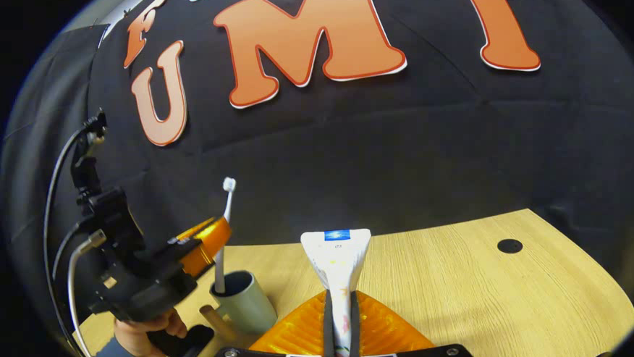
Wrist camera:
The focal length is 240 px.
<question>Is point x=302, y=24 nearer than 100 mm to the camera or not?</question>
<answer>No.</answer>
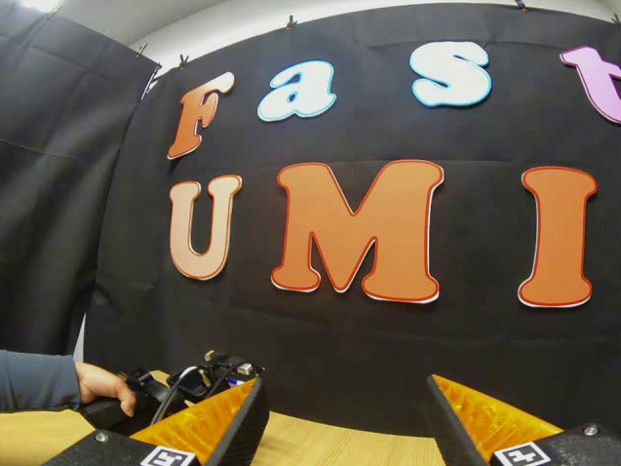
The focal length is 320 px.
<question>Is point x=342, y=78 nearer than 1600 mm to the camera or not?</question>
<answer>Yes.</answer>
